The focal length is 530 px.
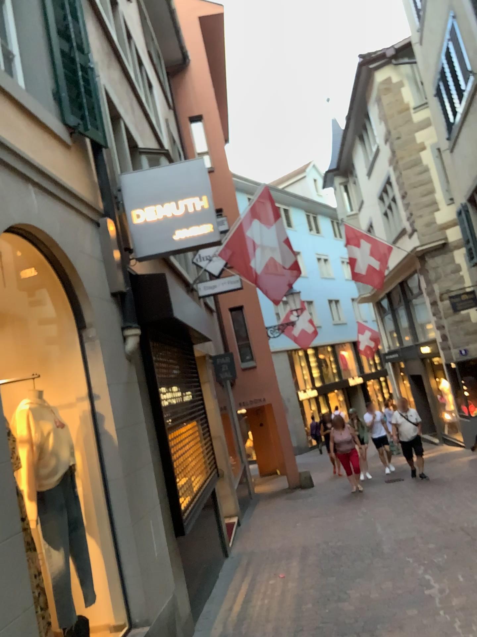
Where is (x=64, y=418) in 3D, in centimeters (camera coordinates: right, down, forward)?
(-121, 75, 373)

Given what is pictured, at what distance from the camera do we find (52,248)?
3.46 metres

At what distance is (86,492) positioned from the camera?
137 inches

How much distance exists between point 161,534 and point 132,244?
2444 millimetres

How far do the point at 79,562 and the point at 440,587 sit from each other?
9.47ft

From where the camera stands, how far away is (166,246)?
16.0ft

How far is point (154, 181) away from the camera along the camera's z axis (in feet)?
16.2

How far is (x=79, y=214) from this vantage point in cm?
390

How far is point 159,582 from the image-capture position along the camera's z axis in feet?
12.5

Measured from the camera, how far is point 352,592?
4574 millimetres

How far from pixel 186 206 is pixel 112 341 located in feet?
5.00

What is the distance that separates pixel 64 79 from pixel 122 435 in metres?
2.79

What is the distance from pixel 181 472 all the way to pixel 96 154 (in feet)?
9.50

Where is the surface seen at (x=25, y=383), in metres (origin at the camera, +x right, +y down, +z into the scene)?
(-1.53, 0.52, 3.84)

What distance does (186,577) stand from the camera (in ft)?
15.7

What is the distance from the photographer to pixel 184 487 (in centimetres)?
486

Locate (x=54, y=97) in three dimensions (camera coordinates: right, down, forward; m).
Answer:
(-1.38, -1.62, 4.02)

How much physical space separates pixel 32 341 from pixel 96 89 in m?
2.31
